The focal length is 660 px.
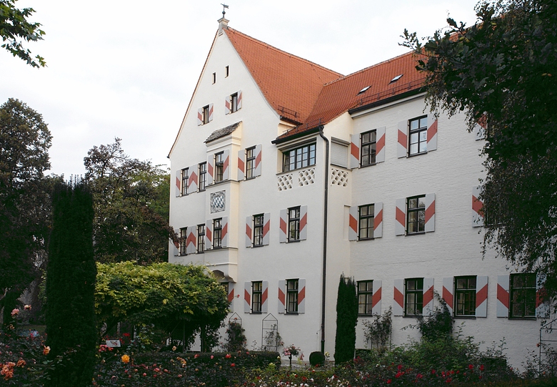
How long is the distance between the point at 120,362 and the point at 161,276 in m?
8.82

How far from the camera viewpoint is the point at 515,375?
38.3ft

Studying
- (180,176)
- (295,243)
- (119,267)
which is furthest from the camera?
(180,176)

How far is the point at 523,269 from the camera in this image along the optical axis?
51.5ft

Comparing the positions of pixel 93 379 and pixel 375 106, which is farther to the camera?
pixel 375 106

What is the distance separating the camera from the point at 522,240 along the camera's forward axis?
11.5 meters

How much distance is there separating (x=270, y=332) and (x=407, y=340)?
558 centimetres

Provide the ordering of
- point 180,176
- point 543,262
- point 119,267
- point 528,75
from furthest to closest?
point 180,176
point 119,267
point 543,262
point 528,75

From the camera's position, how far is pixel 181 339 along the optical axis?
67.1 feet

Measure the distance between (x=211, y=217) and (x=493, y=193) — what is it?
14681 millimetres

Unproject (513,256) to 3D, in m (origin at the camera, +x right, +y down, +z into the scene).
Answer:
(4.28, 1.15, 12.06)

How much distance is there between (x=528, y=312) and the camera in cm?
1598

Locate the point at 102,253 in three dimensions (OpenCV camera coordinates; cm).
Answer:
(-649, 221, 2440)

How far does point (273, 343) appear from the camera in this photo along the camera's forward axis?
22.1m

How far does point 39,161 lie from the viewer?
10860 mm

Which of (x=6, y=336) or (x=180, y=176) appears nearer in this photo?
(x=6, y=336)

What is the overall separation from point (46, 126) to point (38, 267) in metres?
5.82

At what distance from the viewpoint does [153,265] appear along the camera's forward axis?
19946 mm

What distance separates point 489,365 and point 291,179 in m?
9.76

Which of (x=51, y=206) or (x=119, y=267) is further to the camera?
(x=119, y=267)

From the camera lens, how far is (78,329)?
8.88 meters

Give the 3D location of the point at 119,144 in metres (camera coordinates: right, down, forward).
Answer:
(-3.02, -0.92, 12.61)

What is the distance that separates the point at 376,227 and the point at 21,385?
13833 mm
